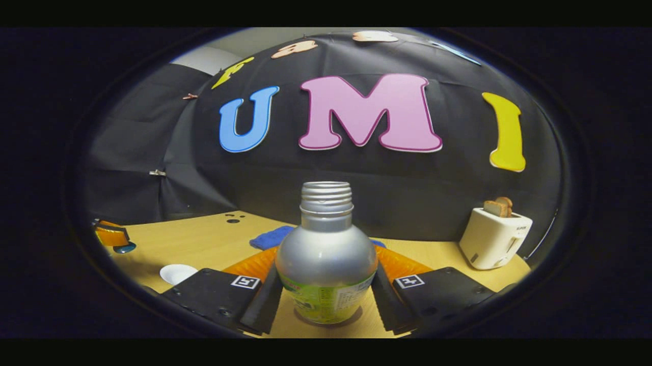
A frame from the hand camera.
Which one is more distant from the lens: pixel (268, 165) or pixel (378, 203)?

Pixel (268, 165).

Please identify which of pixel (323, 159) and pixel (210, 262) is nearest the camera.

Pixel (210, 262).

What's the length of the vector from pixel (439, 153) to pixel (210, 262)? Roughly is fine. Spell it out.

Fifty-nine centimetres.

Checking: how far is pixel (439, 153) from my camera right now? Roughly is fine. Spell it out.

Thirty centimetres.

